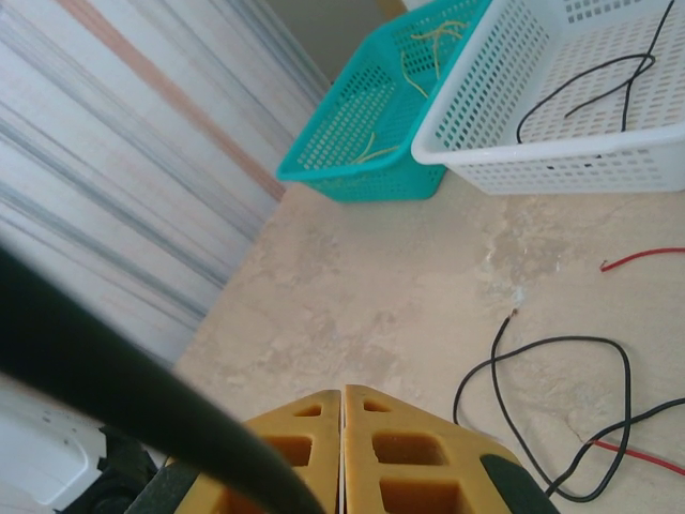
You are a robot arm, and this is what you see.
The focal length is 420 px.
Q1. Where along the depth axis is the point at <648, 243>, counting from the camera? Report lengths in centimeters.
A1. approx. 34.2 centimeters

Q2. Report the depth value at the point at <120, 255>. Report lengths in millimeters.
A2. approx. 723 millimeters

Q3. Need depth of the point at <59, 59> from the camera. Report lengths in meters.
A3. approx. 0.648 meters

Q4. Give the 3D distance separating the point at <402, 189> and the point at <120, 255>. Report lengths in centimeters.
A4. approx. 50.3 centimeters

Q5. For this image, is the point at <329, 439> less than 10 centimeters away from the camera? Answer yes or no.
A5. yes

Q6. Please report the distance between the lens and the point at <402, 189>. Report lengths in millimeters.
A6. approx. 536 millimeters

